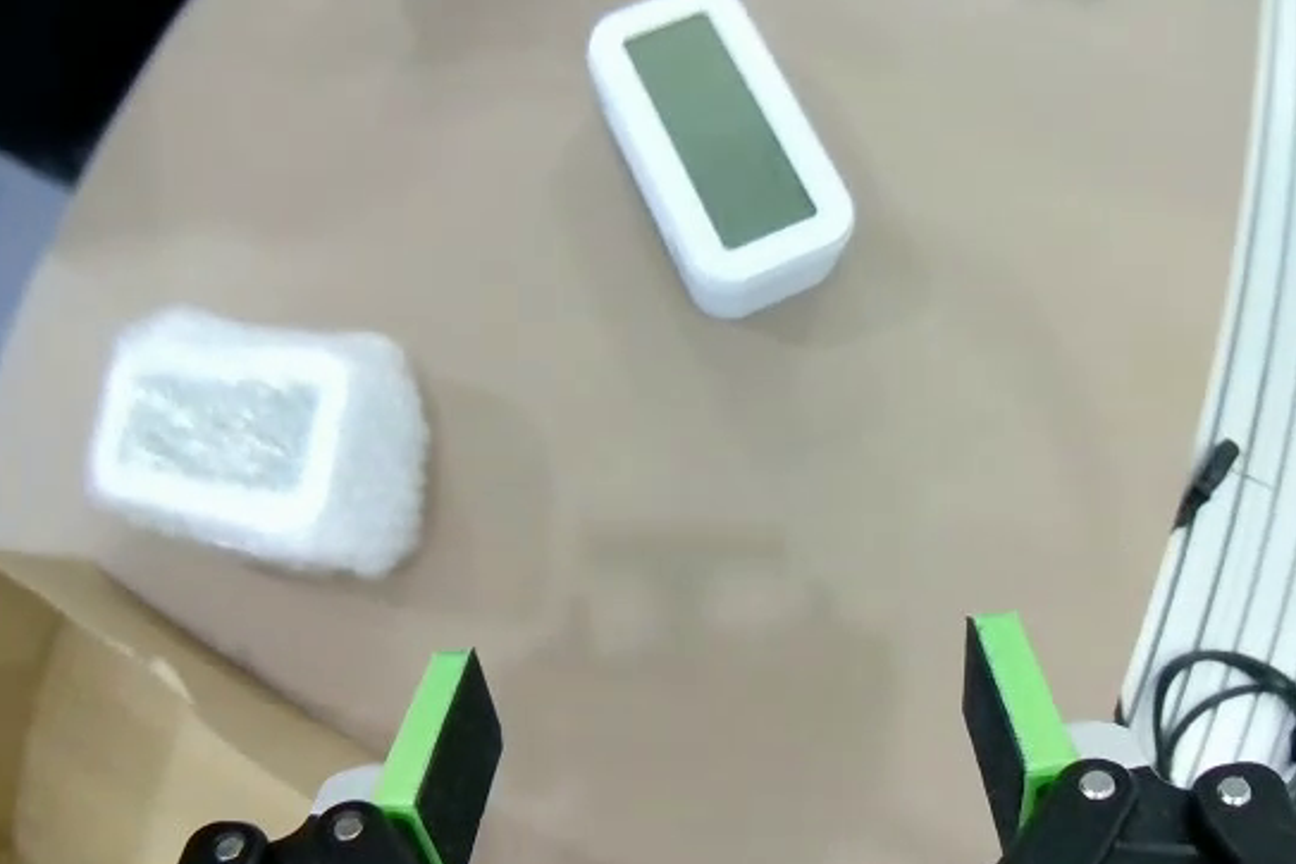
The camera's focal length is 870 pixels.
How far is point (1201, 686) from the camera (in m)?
0.462
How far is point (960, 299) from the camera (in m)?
0.372
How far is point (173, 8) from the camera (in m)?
0.506
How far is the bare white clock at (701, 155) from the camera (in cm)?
36.0
